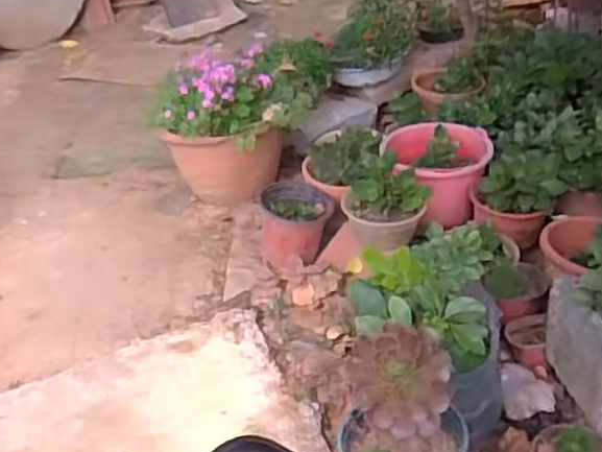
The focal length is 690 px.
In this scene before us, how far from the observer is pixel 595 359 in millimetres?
1015

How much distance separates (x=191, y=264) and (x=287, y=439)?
567mm

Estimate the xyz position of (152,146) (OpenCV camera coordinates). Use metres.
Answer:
(-0.475, -0.254, 2.223)

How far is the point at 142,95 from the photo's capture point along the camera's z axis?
2.486 metres

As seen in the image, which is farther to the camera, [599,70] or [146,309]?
[599,70]

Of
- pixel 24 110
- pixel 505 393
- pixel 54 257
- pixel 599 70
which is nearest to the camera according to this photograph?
pixel 505 393

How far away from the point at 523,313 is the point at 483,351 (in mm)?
367

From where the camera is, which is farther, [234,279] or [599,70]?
[599,70]

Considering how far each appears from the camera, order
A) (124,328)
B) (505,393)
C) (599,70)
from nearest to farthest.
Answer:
(505,393)
(124,328)
(599,70)

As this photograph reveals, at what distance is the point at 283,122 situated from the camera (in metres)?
1.659

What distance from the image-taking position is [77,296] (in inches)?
57.99

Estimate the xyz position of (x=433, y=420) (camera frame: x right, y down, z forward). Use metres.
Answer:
(0.158, 0.231, 0.828)

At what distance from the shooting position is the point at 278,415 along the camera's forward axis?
1.167 m

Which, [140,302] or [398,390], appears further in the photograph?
[140,302]

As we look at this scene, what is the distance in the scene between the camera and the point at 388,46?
2.046 meters

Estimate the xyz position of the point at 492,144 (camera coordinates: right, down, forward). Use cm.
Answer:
(45.0, -19.1, 163.0)

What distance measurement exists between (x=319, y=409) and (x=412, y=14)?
189.2cm

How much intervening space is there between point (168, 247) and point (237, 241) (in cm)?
16.1

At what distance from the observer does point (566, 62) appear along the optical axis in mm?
1995

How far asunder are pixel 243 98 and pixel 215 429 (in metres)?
0.832

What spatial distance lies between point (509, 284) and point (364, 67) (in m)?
0.931

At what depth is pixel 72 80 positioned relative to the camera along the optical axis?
8.606ft

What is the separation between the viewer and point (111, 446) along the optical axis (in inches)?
46.08
